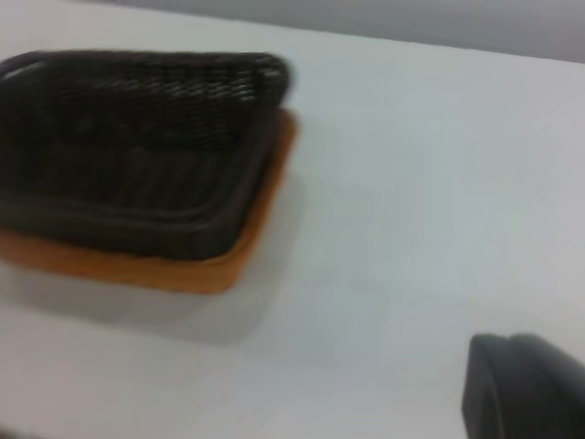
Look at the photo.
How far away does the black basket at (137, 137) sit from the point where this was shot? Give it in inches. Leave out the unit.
20.3
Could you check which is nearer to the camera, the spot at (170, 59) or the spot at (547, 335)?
spot at (547, 335)
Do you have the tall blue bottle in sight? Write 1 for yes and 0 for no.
0
